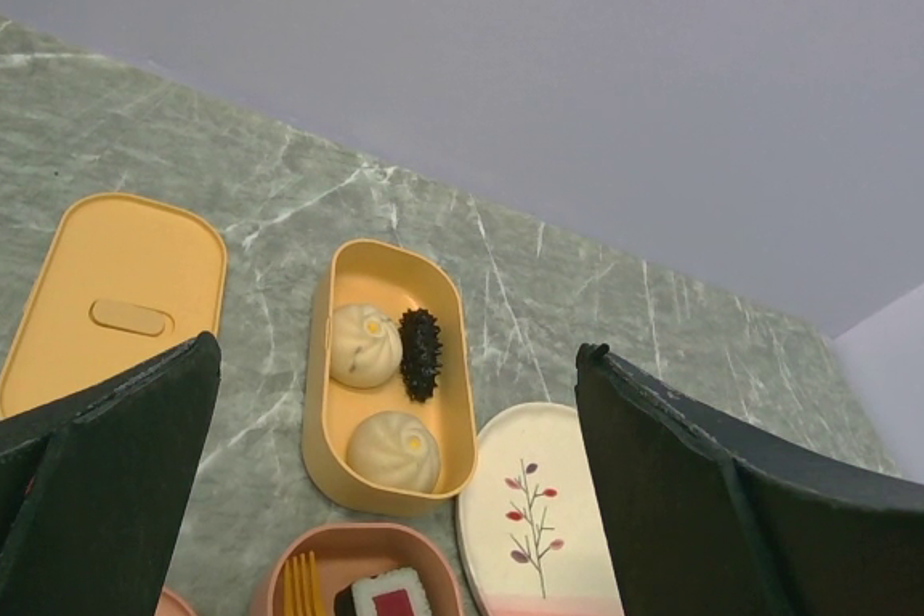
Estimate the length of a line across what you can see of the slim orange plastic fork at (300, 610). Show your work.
True span ~ 1.9 cm
Opposite edges: (285, 615), (322, 605)
Span in the image = sqrt((322 - 285)**2 + (615 - 605)**2) = 38 px
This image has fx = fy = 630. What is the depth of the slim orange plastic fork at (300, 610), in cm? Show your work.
Depth = focal length * true span / span in the image = 630 * 1.9 / 38 = 31.5 cm
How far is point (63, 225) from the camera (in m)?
0.38
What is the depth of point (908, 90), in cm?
59.3
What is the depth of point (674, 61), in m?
0.56
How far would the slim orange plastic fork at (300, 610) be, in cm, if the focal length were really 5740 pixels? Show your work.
Depth = focal length * true span / span in the image = 5740 * 1.9 / 38 = 287.0 cm
